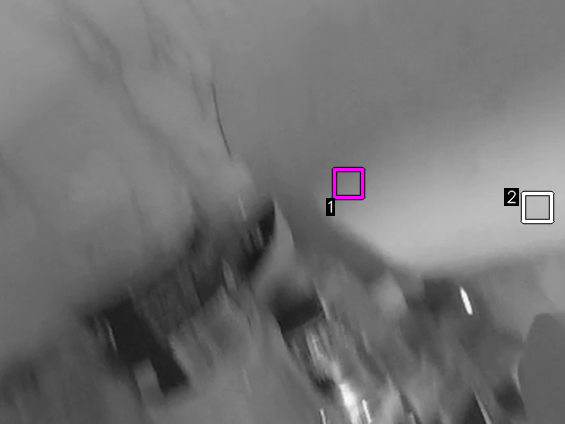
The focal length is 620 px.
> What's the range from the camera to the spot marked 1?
Around 341 millimeters.
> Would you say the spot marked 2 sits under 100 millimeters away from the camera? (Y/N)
N
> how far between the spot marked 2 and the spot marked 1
Approximately 91 millimeters.
